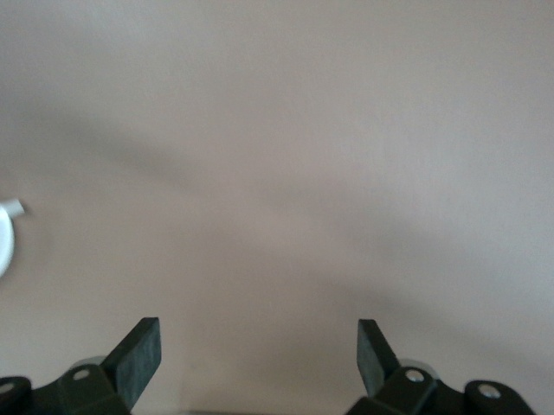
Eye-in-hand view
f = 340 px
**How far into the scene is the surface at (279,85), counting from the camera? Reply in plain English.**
It's 13.0 inches away.

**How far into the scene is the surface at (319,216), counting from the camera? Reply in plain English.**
It's 14.8 inches away.

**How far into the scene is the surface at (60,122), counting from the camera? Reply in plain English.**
It's 12.7 inches away.

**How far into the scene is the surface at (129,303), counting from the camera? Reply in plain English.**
It's 15.3 inches away.

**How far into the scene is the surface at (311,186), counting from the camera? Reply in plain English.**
It's 14.4 inches away.

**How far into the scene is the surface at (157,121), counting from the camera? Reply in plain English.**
It's 13.0 inches away.

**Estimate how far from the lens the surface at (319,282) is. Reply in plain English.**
Depth: 15.8 inches.

